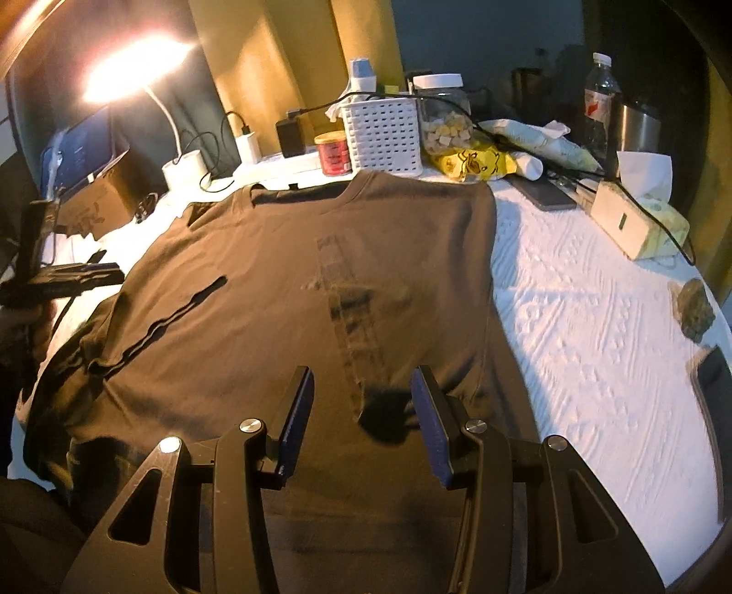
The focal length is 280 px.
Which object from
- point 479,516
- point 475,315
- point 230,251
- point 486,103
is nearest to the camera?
point 479,516

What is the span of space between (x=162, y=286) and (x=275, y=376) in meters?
0.204

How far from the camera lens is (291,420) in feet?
0.266

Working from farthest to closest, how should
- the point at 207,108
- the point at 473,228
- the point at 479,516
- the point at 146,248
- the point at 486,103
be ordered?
the point at 486,103
the point at 207,108
the point at 146,248
the point at 473,228
the point at 479,516

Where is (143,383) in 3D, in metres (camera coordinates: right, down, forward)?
(-0.186, 0.072, 0.177)

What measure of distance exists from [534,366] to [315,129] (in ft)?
1.550

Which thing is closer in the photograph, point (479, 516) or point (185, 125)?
point (479, 516)

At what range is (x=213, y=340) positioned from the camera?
0.204m

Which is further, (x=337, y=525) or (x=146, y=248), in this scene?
(x=146, y=248)

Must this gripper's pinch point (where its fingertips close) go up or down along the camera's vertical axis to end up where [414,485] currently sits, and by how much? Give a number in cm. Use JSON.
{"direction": "down", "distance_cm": 5.8}

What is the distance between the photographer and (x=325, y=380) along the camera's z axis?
170mm

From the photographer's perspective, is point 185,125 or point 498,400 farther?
point 185,125

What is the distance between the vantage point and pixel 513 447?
6.9cm

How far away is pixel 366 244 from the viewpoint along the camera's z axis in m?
0.255

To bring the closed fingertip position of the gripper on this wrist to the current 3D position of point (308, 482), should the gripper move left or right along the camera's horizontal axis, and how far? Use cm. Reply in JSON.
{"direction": "left", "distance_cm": 3.1}

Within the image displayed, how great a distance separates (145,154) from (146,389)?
0.561 meters

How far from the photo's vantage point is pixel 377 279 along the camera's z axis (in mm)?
219

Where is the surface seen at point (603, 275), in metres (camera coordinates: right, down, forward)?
(0.221, -0.021, 0.189)

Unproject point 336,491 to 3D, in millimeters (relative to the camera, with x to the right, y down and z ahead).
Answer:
(-14, 100, 121)

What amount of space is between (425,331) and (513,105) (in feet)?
2.272

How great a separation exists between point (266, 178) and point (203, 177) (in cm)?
18.4

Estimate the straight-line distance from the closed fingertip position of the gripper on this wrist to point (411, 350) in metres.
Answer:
0.051

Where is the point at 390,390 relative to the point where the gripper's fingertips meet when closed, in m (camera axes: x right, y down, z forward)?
(0.014, 0.014, 0.017)

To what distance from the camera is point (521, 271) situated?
21.0 centimetres

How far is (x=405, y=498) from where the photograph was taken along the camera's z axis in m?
0.114

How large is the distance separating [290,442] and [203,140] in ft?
1.951

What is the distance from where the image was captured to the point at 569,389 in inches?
5.33
